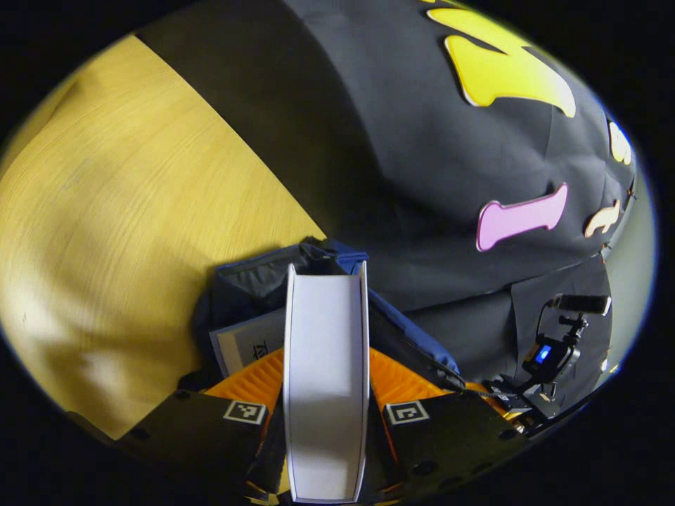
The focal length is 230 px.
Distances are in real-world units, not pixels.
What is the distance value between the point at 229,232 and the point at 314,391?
219 mm

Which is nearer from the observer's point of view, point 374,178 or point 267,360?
point 267,360

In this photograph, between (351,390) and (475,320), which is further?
(475,320)

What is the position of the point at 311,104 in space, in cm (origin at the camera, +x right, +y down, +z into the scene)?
(-2.6, -18.2, 18.8)

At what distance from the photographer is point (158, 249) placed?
15.2 cm

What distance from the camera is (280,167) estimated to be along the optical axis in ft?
0.915

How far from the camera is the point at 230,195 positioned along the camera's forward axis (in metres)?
0.238

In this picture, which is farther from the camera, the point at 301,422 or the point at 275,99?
the point at 275,99

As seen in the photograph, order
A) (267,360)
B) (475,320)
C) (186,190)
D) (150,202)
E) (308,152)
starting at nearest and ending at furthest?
(267,360) < (150,202) < (186,190) < (308,152) < (475,320)

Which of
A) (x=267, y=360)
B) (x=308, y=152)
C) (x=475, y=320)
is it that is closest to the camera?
(x=267, y=360)

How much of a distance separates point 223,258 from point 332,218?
0.675 feet

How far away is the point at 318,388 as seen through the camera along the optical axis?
8.4 centimetres

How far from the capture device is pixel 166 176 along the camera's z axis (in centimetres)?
15.3

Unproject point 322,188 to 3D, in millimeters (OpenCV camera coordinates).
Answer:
(-22, -108, 317)

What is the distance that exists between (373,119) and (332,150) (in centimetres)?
6.8

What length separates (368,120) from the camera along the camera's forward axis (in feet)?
0.693

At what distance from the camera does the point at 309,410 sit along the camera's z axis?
0.256ft

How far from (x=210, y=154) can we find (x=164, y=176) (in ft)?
0.219

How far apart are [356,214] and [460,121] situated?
23.8 cm

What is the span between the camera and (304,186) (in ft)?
1.032

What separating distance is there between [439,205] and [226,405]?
15.09 inches

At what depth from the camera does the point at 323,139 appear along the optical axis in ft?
0.771

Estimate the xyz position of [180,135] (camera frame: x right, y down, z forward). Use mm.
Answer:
(-159, -137, 154)
